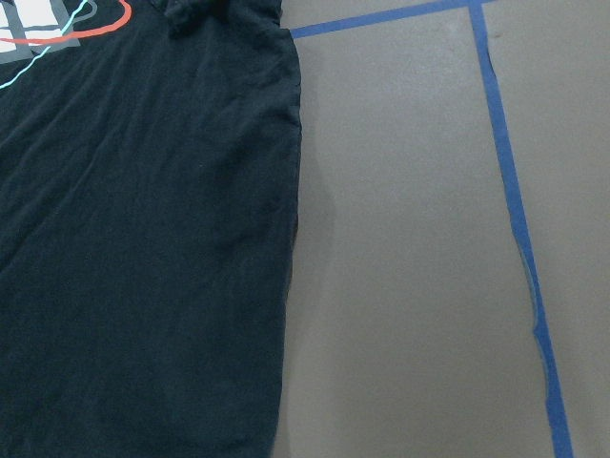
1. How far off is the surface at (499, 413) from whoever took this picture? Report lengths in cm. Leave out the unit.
26.1
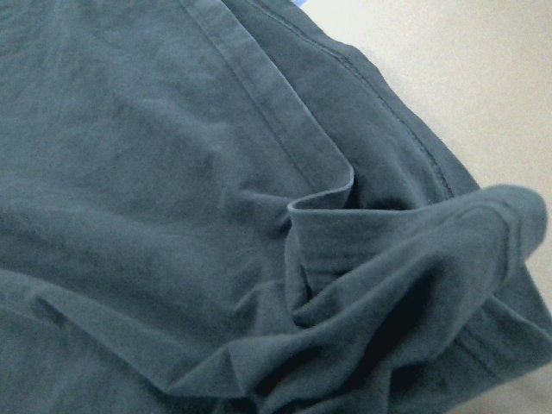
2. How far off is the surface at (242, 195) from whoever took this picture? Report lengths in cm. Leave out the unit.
21.0
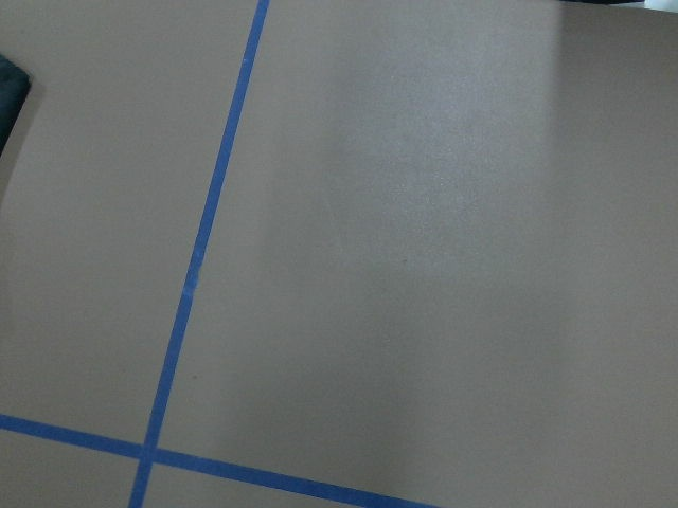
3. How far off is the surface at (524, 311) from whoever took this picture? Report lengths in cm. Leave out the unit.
34.7
